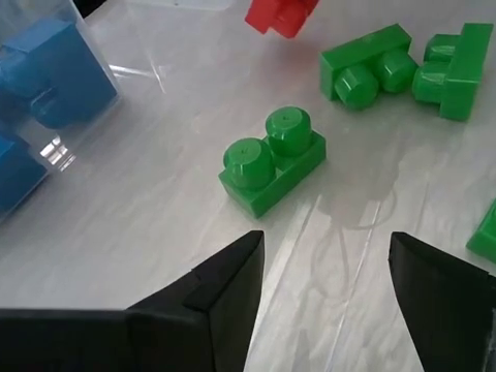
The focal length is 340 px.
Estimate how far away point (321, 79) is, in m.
0.250
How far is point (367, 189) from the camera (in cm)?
20.7
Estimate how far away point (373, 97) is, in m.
0.233
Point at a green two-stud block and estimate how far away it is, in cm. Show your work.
Location: (369, 66)
Edges: (320, 89), (408, 54)
Span in the image = √((408 − 320)² + (89 − 54)²) = 95 px
Actual span ≈ 6.5 cm
Depth = focal length × actual span / span in the image = 340 × 6.5 / 95 = 23.3 cm
